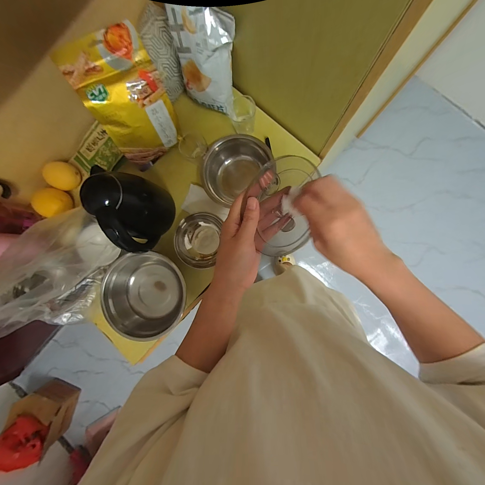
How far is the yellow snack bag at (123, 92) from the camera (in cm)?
51.2
